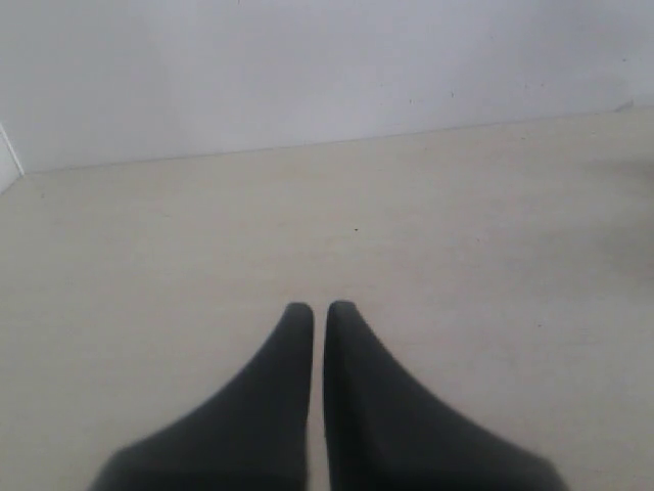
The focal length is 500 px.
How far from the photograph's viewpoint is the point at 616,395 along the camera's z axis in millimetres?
307

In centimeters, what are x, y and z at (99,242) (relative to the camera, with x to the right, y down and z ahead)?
(-22.9, 2.0, 51.6)

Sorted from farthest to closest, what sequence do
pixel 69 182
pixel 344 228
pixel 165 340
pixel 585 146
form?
pixel 69 182 > pixel 585 146 > pixel 344 228 > pixel 165 340

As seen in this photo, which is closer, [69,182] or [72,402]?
[72,402]

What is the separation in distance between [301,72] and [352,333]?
1.770ft

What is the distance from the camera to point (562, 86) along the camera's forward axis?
2.049 feet

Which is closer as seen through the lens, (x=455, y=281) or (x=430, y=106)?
(x=455, y=281)

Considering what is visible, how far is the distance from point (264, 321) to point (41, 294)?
0.216m

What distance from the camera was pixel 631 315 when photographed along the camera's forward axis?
36.0 centimetres

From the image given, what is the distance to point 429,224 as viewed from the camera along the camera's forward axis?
1.586ft

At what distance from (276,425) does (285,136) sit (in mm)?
601

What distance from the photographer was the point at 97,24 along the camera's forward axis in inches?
21.97

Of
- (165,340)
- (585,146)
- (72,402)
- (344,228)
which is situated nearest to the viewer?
(72,402)

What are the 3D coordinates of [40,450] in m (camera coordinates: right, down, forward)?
(-0.179, 0.143, 0.319)

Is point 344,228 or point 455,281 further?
point 344,228

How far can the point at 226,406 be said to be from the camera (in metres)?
0.070

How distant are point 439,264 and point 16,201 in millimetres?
513

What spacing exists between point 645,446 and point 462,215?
0.833 feet

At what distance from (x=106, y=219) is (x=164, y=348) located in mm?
231

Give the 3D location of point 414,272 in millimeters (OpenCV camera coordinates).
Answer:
(76, 42, 425)

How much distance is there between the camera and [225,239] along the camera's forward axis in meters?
0.497

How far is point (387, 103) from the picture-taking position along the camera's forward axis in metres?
0.627

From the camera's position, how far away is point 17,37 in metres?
0.564
